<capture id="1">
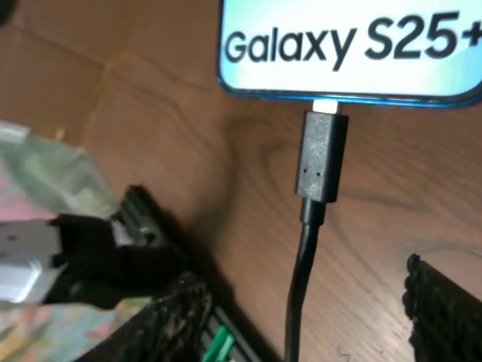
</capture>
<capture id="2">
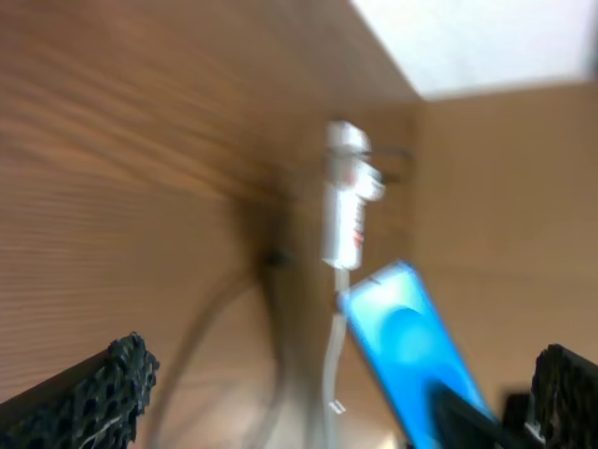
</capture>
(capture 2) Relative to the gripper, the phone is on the right.
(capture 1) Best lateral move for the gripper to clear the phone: left.
